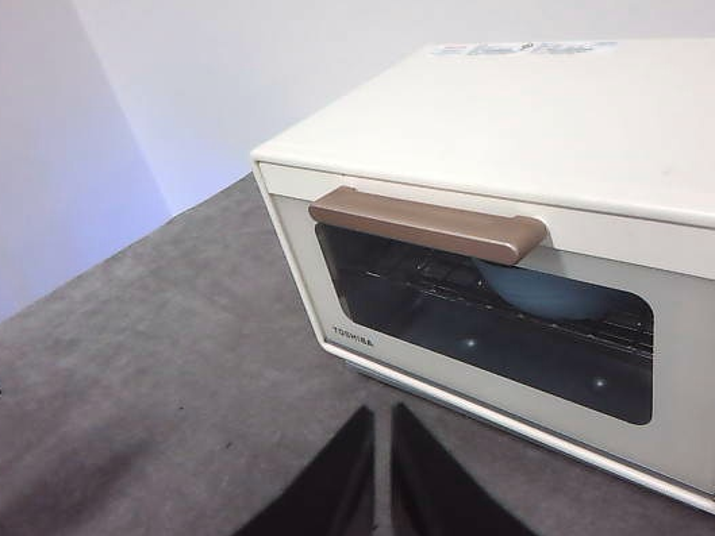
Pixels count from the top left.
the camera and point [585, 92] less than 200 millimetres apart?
no
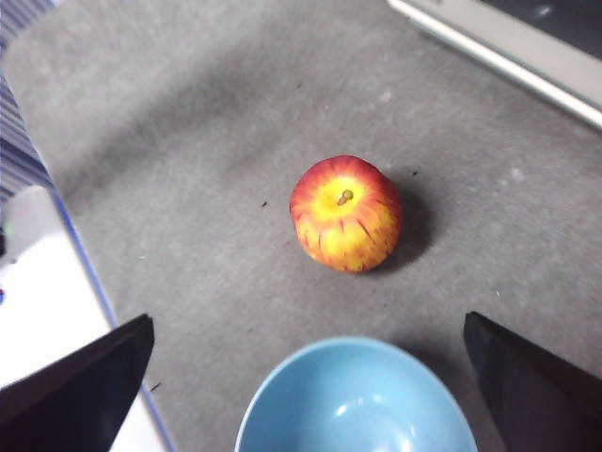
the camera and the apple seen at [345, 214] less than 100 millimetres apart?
no
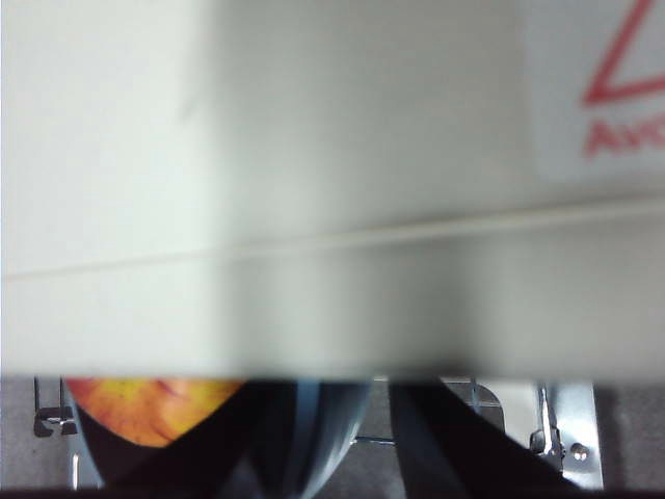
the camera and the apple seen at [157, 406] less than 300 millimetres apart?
yes
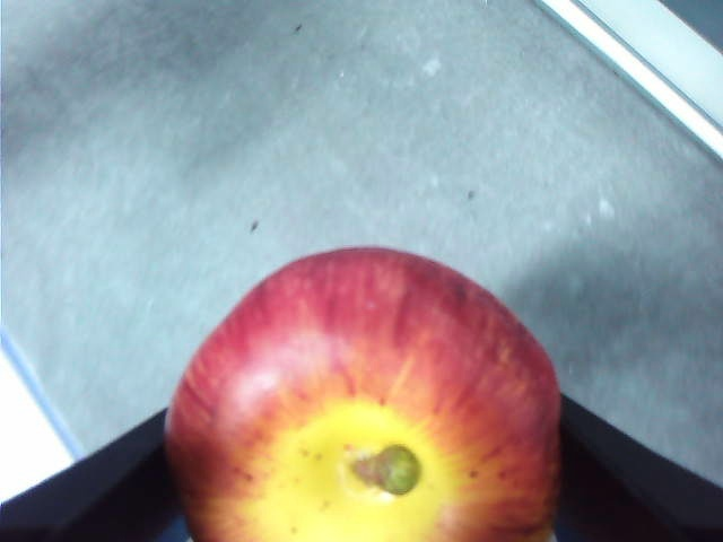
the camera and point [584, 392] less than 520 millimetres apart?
yes
